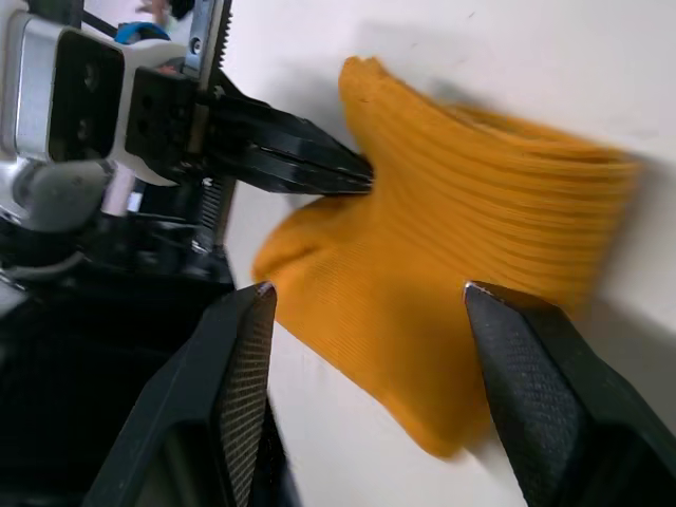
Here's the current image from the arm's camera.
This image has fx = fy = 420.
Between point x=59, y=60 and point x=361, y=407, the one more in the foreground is point x=59, y=60.
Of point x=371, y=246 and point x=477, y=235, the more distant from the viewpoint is point x=371, y=246.
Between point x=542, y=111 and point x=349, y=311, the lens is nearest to point x=542, y=111.
